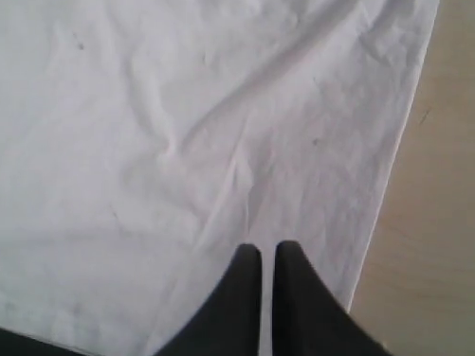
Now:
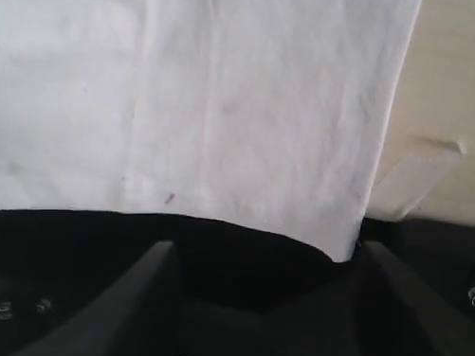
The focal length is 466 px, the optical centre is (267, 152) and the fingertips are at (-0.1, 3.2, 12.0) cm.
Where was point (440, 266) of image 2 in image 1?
out of view
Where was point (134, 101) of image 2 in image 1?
[177, 278]
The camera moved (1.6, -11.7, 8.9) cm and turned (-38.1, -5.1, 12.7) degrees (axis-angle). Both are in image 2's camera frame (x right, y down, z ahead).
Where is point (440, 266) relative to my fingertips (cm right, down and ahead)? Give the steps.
Match in image 1: out of view, so can't triangulate
Depth by eye ≈ 20.7 cm
Right of the camera = (x - centre x) * depth / focal length = (440 - 267) * 20.7 / 466 = 7.7 cm
Down from the camera = (y - centre y) * depth / focal length = (266 - 152) * 20.7 / 466 = 5.1 cm
Offset = (right, down, depth) - fingertips = (7.7, 5.1, 20.7) - (-0.1, 3.2, 12.0) = (7.8, 1.9, 8.7) cm
Between the fingers? no
